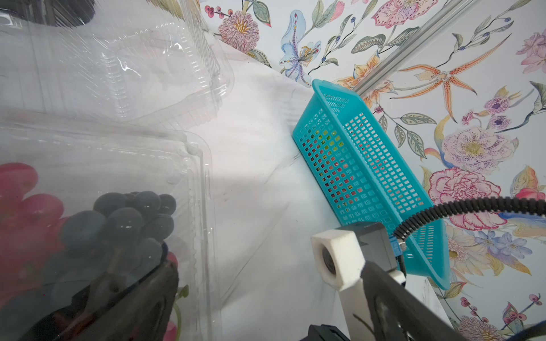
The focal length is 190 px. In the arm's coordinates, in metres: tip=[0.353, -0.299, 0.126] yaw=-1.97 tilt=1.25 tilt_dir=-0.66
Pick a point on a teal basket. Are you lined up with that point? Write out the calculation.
Teal basket: pixel (372, 188)
Spot straight below the gripper: (190, 299)
Error right in the image ≈ 0.199 m
Error up in the image ≈ 0.134 m
Image right, in the arm's axes = (cos(yaw), sin(yaw)) = (cos(-1.97), sin(-1.97)) = (-0.389, -0.921)
Image up, in the arm's axes = (-sin(yaw), cos(yaw)) = (0.921, -0.389)
Move = error right × image right + error up × image up = 0.199 × (-0.389, -0.921) + 0.134 × (0.921, -0.389) = (0.046, -0.235) m
New position = tip + move = (0.353, -0.299) + (0.046, -0.235) = (0.399, -0.534) m
Length of the move = √(0.046² + (-0.235)²) = 0.239 m
Lined up (within 0.02 m)? 0.239 ≥ 0.02, so no
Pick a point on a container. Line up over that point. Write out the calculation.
Container: pixel (71, 158)
Spot straight below the gripper: (190, 299)
Error right in the image ≈ -0.125 m
Error up in the image ≈ 0.085 m
Image right, in the arm's axes = (cos(yaw), sin(yaw)) = (cos(-1.97), sin(-1.97)) = (-0.389, -0.921)
Image up, in the arm's axes = (-sin(yaw), cos(yaw)) = (0.921, -0.389)
Move = error right × image right + error up × image up = -0.125 × (-0.389, -0.921) + 0.085 × (0.921, -0.389) = (0.127, 0.082) m
New position = tip + move = (0.353, -0.299) + (0.127, 0.082) = (0.480, -0.217) m
Length of the move = √(0.127² + 0.082²) = 0.151 m
Already lined up (within 0.02 m)? 0.151 ≥ 0.02, so no
